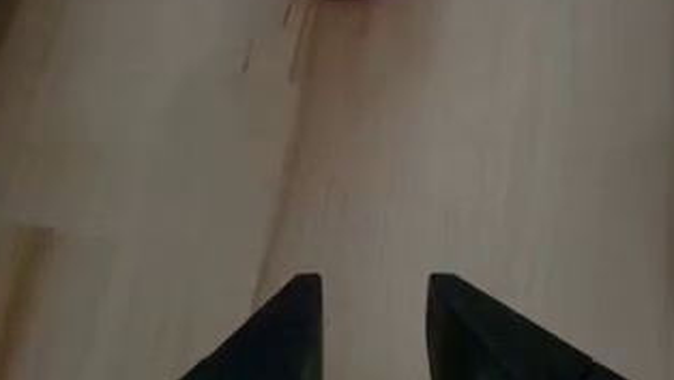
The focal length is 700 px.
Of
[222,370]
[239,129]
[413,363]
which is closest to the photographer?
[222,370]

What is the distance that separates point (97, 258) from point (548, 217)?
0.484 ft

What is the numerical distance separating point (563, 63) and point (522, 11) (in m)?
0.024

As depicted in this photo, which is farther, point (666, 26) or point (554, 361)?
point (666, 26)

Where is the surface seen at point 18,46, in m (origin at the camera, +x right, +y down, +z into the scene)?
(-0.118, -0.053, 0.254)

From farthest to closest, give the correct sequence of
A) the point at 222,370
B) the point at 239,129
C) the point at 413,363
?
the point at 239,129
the point at 413,363
the point at 222,370

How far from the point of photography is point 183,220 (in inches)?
9.05

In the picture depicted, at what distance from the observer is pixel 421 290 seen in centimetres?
22.0

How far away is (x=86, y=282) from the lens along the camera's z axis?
22.5 cm

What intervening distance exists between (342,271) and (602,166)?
0.301 feet

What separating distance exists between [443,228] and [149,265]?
0.096 meters

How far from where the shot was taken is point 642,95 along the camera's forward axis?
236 millimetres

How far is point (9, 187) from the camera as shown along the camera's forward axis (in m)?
0.237

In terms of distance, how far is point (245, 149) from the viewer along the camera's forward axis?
0.236 meters

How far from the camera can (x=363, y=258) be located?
223 millimetres

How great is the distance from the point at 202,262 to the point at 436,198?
79 mm

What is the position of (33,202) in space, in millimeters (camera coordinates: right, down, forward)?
(-104, 4, 234)

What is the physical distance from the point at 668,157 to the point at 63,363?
0.206 m

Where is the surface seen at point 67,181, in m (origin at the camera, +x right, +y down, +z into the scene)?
(-0.092, -0.003, 0.236)

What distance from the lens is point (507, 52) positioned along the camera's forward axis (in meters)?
0.243

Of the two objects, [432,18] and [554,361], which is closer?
[554,361]

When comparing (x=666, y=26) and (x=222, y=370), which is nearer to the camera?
(x=222, y=370)

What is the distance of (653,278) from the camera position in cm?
21.8
